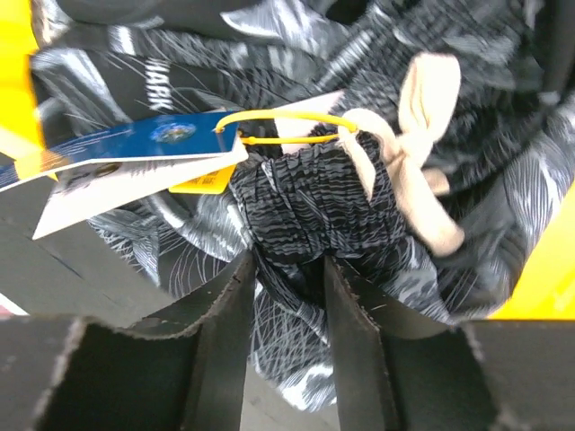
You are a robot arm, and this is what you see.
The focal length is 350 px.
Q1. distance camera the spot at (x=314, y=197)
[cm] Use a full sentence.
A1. From the look of it, the spot at (x=314, y=197) is 11.8 cm from the camera.

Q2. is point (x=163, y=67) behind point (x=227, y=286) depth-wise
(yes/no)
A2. yes

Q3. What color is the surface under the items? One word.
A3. Gray

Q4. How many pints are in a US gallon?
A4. There are 8 pints in a US gallon.

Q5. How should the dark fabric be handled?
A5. Grip a fold gently, without snagging

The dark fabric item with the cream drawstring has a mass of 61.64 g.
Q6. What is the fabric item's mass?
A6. The fabric item's mass is 61.64 g.

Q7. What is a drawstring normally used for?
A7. Tightening a garment or bag

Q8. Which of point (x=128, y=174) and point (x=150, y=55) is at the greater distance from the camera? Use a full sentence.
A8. Of the pair point (x=128, y=174) and point (x=150, y=55), the one farther out is point (x=150, y=55).

